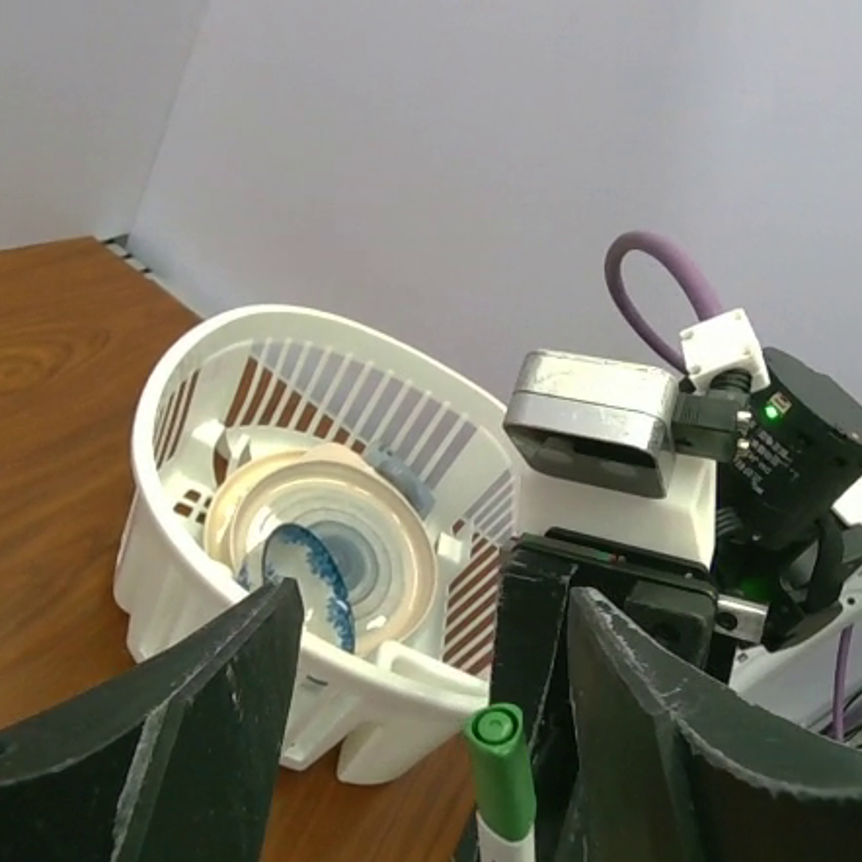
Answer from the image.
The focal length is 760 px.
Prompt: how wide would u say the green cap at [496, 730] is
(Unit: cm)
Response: 1.1 centimetres

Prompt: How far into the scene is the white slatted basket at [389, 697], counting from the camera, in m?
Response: 0.449 metres

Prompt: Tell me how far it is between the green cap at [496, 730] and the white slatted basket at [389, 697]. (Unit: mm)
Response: 315 millimetres

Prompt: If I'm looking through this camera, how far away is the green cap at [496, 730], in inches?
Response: 5.9 inches

